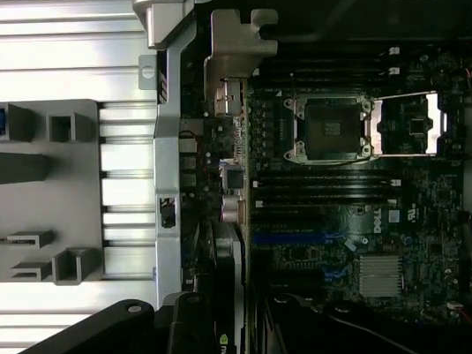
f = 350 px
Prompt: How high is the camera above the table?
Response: About 39.2cm.

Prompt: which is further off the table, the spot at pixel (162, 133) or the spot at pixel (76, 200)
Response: The spot at pixel (162, 133).

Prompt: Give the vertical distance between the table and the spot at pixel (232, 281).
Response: About 25.2cm.

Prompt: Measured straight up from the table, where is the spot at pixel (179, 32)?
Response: About 15.2cm.

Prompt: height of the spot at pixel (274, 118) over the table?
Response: About 1.6cm.

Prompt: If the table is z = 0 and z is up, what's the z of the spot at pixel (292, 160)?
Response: About 1.6cm.

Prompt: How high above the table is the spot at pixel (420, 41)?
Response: About 2.0cm.

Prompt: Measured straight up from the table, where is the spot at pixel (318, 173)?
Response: About 1.7cm.

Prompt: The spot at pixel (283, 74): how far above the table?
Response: About 2.0cm.

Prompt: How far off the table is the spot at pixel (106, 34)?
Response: About 0.0cm.

